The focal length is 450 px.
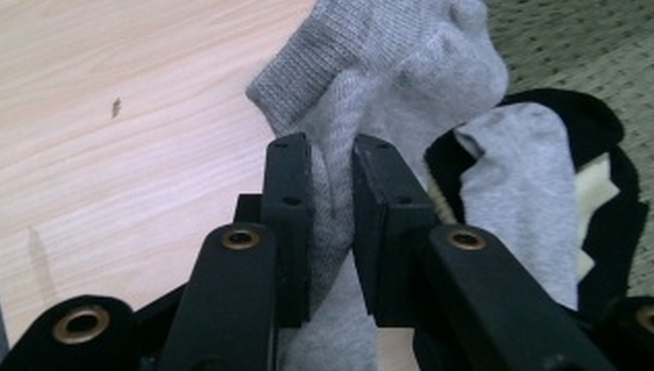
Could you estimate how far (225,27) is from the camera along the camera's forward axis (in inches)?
13.91

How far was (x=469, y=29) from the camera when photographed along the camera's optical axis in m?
0.14

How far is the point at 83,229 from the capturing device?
0.972ft

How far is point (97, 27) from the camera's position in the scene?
13.59 inches

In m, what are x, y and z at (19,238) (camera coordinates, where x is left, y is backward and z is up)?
(0.210, -0.292, -0.036)

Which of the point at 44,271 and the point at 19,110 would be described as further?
the point at 19,110

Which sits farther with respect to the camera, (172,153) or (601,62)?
(601,62)

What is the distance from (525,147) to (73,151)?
0.31 m

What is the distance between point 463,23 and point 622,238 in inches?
9.32

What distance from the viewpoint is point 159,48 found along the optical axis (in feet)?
1.13

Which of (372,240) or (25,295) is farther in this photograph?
(25,295)

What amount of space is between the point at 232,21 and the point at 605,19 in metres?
0.30

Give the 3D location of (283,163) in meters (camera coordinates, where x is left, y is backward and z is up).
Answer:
(0.010, -0.097, 0.005)

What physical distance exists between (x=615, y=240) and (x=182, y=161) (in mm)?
295

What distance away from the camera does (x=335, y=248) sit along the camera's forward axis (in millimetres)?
102

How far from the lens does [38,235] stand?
11.53 inches

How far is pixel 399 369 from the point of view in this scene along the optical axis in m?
0.28
